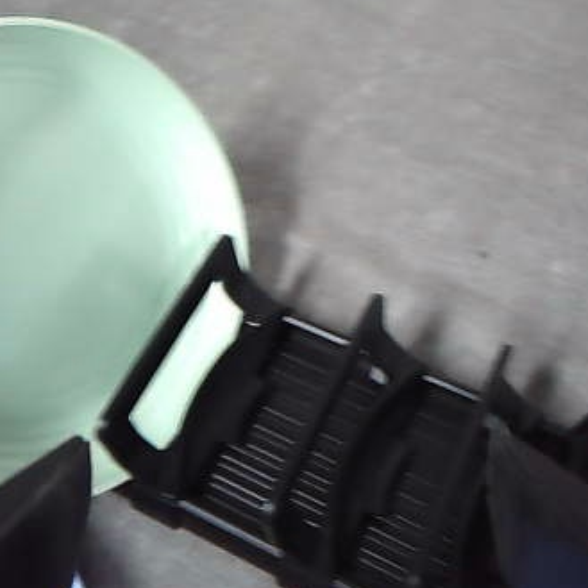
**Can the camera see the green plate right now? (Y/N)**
Y

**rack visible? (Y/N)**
Y

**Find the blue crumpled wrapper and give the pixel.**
I can't find the blue crumpled wrapper in this picture.

